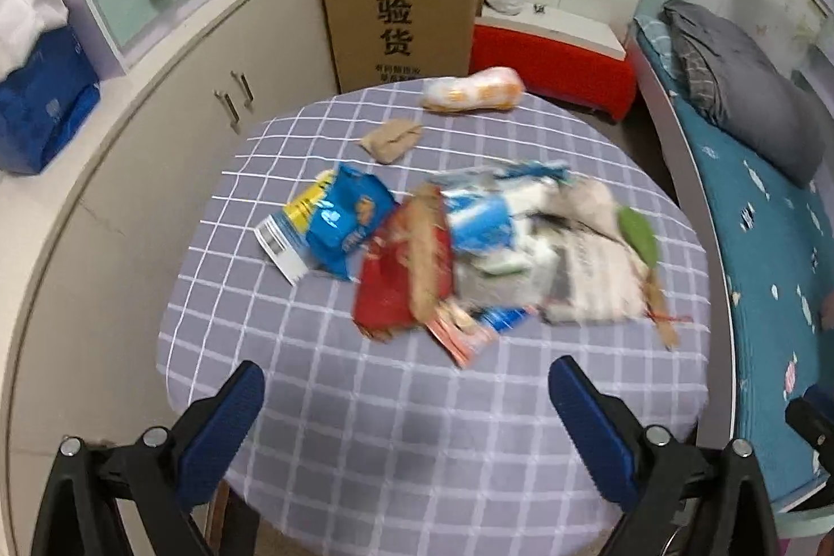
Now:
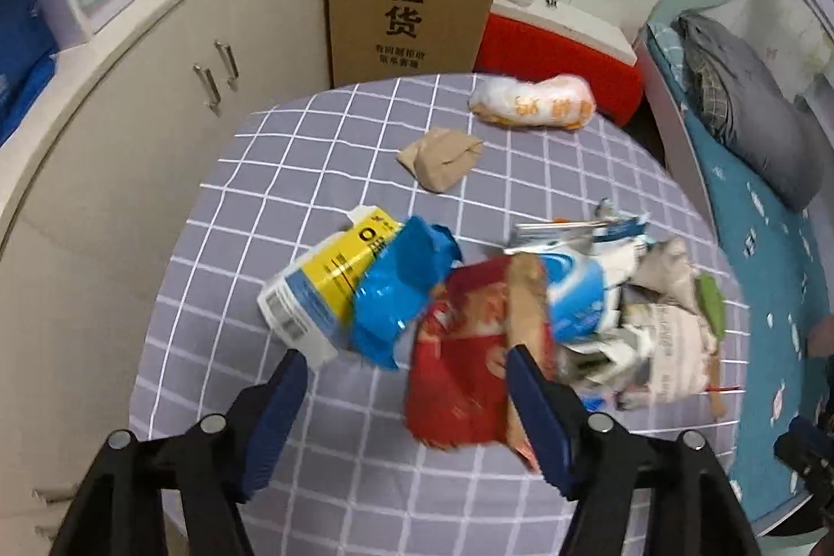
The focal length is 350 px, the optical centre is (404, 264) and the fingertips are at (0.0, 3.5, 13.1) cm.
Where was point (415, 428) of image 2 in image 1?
[359, 320]
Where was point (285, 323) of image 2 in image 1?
[270, 241]
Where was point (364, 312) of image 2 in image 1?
[316, 226]
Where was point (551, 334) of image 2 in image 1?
[451, 241]
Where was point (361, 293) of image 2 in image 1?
[314, 215]
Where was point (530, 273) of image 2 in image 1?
[425, 193]
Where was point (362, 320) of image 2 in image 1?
[314, 231]
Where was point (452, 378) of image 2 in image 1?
[382, 280]
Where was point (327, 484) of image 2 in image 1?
[294, 367]
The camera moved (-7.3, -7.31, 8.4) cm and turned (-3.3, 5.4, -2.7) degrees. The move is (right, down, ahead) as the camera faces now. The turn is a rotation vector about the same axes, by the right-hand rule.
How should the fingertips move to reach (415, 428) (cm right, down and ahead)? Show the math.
Same point in image 1: (359, 320)
Lens distortion: too large to triangulate
Depth by eye ≈ 19.9 cm
Right of the camera ≈ 0.7 cm
Down from the camera ≈ 10.2 cm
Offset = (right, down, depth) - fingertips = (0.7, 10.2, 19.9) - (0.0, 3.5, 13.1) = (0.7, 6.7, 6.8) cm
Between the fingers? no
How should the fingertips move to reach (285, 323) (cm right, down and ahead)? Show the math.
Same point in image 1: (270, 241)
Lens distortion: small
With the camera's turn undone = (270, 241) rotated by (3.3, -5.4, 2.7) degrees = (231, 212)
Shift in y = 212 - 323 = -111 px
Pixels from centre = 212 - 264 = -52 px
Depth = (focal length * move down - pixels from centre * move ahead) / shift = (350 * (-7.31) - (-52) * 8.4) / (-111) = (-2558.5 - (-436.8)) / (-111) = -2121.7 / (-111) = 19.1 cm
Right of the camera ≈ -6.9 cm
Down from the camera ≈ 3.4 cm
Offset = (right, down, depth) - fingertips = (-6.9, 3.4, 19.1) - (0.0, 3.5, 13.1) = (-6.9, -0.1, 6.0) cm
Between the fingers? no
